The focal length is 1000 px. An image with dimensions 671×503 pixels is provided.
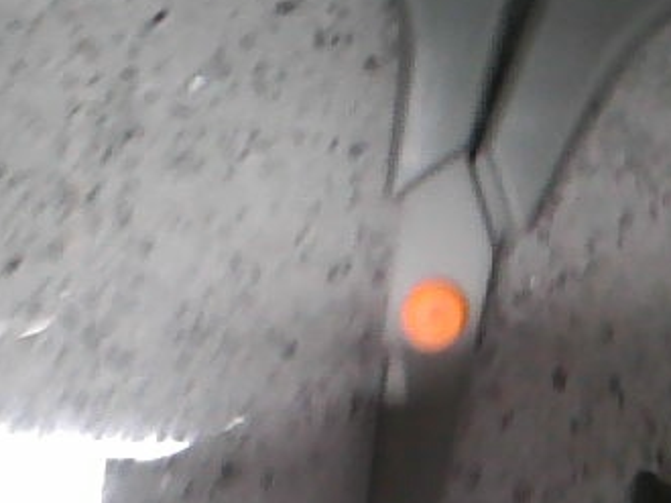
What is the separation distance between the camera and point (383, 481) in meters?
0.157

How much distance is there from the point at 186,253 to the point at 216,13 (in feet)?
0.124

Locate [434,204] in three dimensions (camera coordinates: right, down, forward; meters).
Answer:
(0.015, -0.007, 0.155)

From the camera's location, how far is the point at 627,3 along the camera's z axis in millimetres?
151

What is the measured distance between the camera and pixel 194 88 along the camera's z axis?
161mm

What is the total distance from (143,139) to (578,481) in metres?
0.088

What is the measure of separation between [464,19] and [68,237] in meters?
0.070

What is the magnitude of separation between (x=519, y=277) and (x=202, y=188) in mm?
52

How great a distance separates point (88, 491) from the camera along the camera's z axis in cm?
16.1

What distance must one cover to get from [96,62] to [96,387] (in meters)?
0.051

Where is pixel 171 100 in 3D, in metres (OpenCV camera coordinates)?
(-0.025, -0.023, 0.161)

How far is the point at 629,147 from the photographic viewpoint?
0.520ft

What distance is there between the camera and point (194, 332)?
160 millimetres

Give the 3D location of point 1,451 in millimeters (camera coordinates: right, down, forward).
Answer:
(-53, 32, 161)

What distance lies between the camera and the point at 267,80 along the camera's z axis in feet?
0.527

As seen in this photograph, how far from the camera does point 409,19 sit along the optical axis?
0.155m

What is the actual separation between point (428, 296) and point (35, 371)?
63 mm

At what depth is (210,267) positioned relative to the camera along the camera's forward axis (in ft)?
0.526
